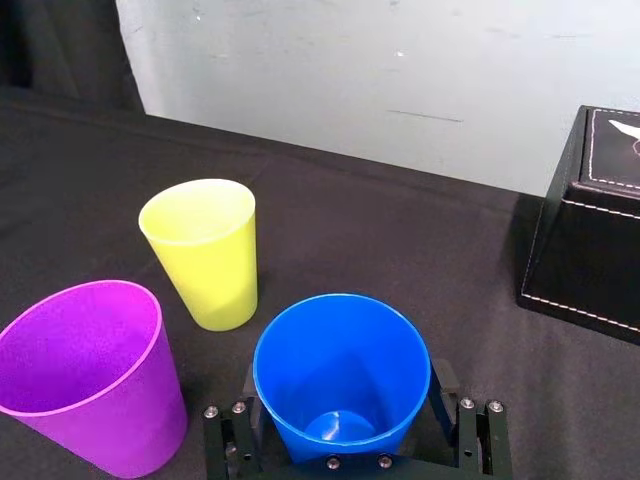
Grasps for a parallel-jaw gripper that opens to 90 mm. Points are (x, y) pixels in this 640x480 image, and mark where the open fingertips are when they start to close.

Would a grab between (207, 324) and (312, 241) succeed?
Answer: No

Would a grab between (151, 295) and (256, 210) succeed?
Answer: Yes

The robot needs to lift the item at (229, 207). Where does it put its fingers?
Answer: [[135, 266], [275, 229]]

